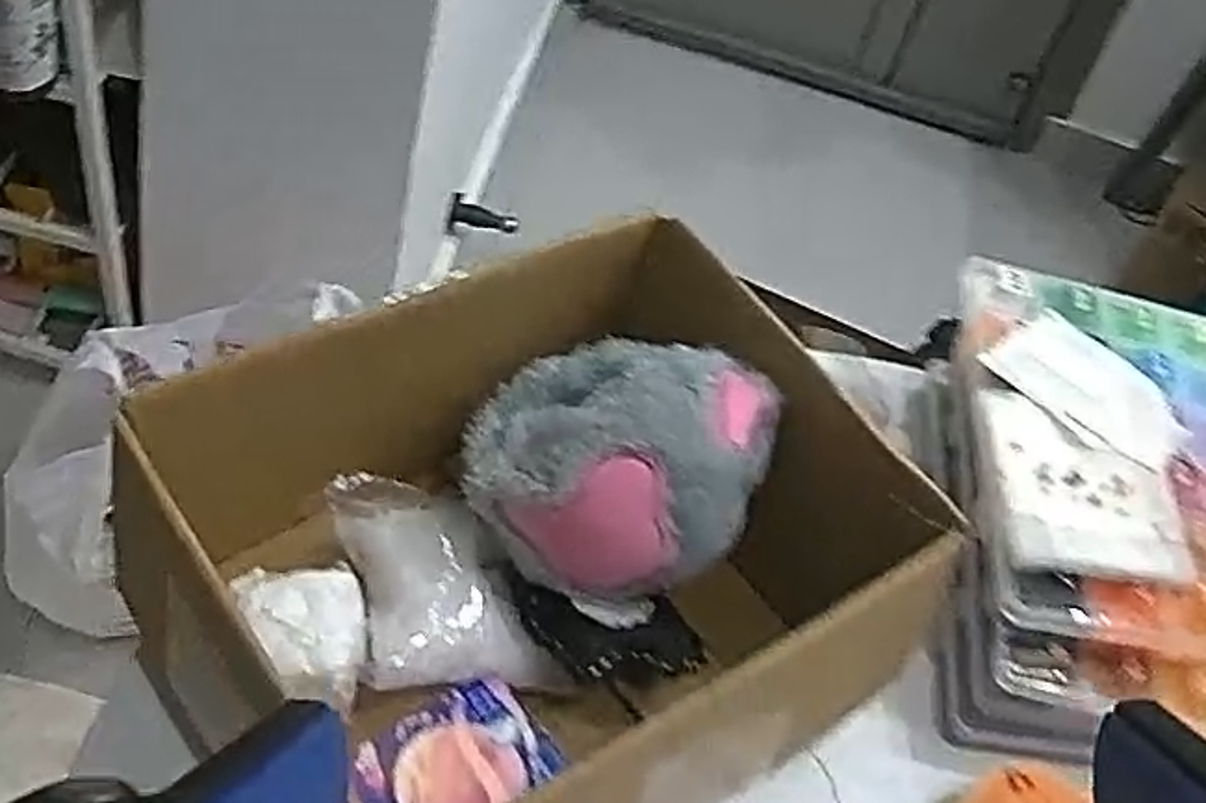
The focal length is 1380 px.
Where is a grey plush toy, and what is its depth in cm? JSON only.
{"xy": [611, 464], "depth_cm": 40.1}
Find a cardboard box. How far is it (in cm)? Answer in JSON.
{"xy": [230, 455], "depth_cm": 38.8}
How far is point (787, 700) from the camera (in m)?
0.379
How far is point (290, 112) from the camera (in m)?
1.063
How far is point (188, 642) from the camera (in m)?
0.341
